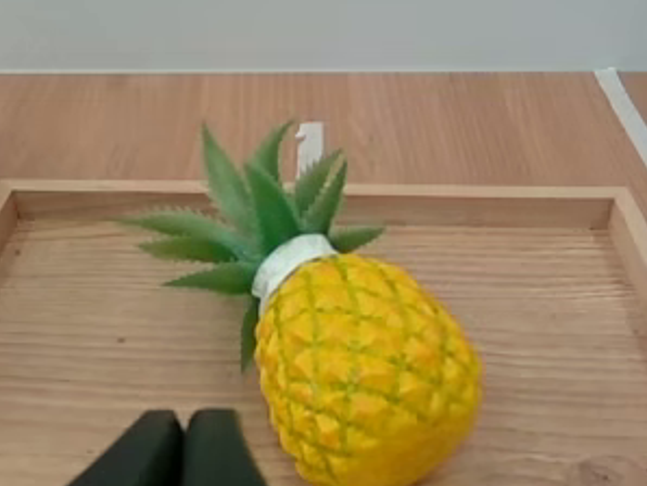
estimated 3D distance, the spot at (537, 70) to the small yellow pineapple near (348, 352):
31.9 centimeters.
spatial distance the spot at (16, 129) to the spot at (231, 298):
19.2 centimeters.
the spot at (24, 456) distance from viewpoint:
25.8 centimeters.
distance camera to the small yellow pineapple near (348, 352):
21.9 centimeters.
